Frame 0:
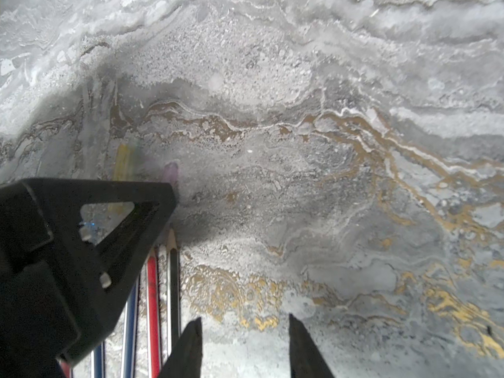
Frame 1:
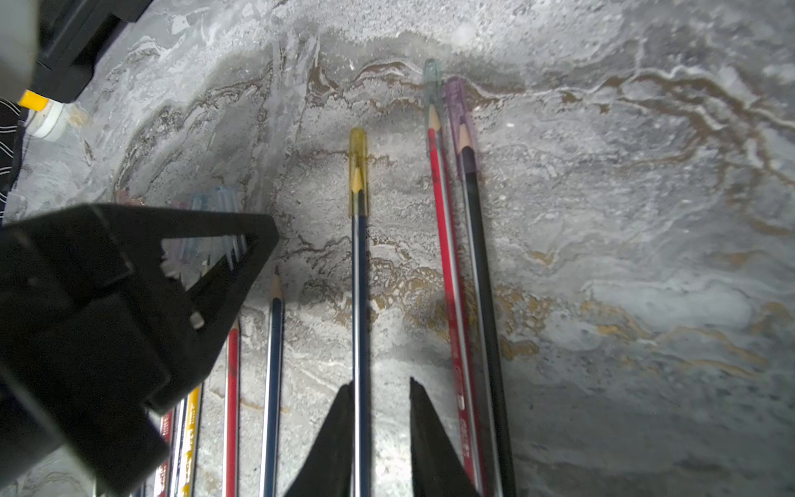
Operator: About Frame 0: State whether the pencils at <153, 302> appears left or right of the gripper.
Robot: left
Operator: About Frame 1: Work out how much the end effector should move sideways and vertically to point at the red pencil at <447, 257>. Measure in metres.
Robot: right 0.027 m and up 0.028 m
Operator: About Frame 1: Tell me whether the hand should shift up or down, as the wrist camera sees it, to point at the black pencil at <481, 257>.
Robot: up
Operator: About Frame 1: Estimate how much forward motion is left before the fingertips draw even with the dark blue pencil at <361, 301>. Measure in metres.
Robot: 0.050 m
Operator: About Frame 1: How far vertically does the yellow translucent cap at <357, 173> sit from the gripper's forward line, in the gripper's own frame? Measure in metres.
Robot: up 0.052 m
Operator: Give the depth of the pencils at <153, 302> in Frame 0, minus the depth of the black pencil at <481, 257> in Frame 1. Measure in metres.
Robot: 0.055 m
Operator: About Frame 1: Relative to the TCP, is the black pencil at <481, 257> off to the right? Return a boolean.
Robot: true
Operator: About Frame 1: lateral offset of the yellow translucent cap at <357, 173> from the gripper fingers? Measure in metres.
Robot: left 0.016 m
